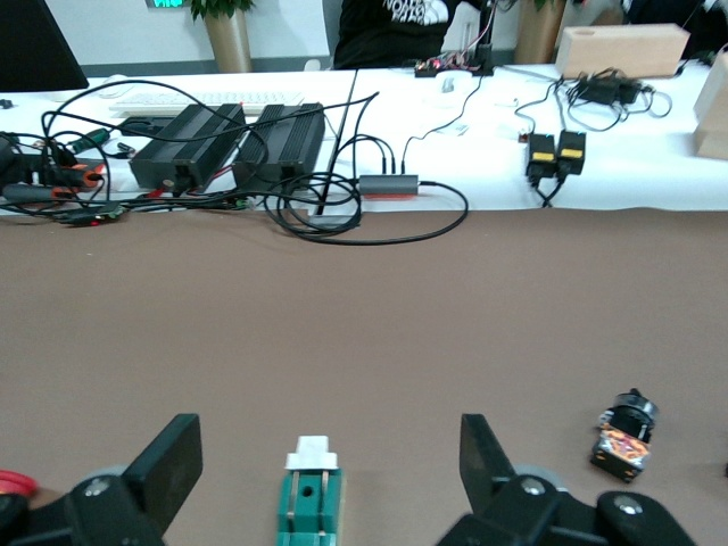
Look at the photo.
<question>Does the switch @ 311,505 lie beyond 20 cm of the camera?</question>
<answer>yes</answer>
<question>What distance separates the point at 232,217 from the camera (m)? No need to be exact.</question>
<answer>~0.67 m</answer>
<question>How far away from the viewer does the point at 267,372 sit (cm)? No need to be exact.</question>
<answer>~46 cm</answer>
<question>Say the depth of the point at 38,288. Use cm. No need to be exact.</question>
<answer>~58 cm</answer>
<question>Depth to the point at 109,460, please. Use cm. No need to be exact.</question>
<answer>~40 cm</answer>
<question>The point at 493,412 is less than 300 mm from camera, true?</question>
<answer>no</answer>
